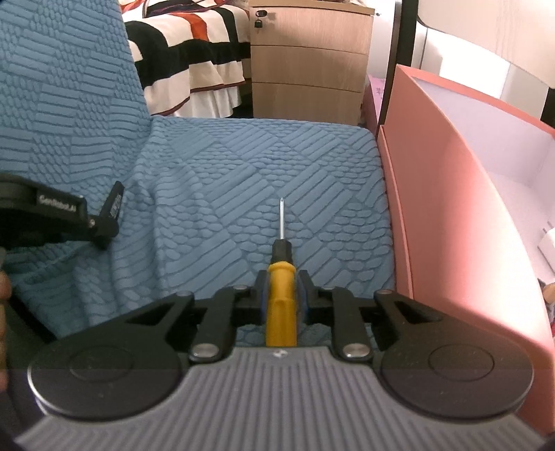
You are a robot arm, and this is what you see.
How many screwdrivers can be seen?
Just one
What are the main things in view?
A screwdriver, a pink box, a blue cover, a striped cloth, a wooden cabinet and black grippers
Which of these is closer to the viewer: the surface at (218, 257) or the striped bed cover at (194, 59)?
surface at (218, 257)
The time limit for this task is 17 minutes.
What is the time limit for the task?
The time limit is 17 minutes.
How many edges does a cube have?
Twelve edges
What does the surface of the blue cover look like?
It has a raised, quilted texture all over.
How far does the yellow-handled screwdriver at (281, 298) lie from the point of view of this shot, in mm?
124
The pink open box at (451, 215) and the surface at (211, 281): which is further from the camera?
surface at (211, 281)
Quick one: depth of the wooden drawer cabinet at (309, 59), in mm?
756
